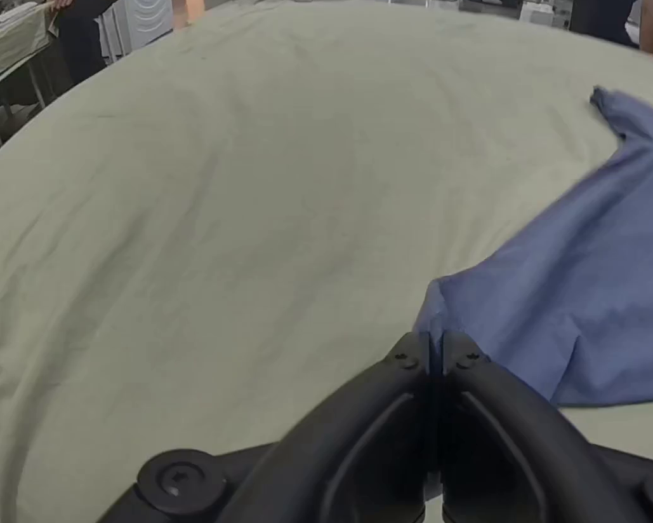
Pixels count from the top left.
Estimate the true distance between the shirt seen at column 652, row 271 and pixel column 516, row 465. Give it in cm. Roughly 19.6 cm in a straight line.
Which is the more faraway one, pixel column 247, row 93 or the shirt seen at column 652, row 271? Probably pixel column 247, row 93.
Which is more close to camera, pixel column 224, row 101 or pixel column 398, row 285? Pixel column 398, row 285 sits closer.
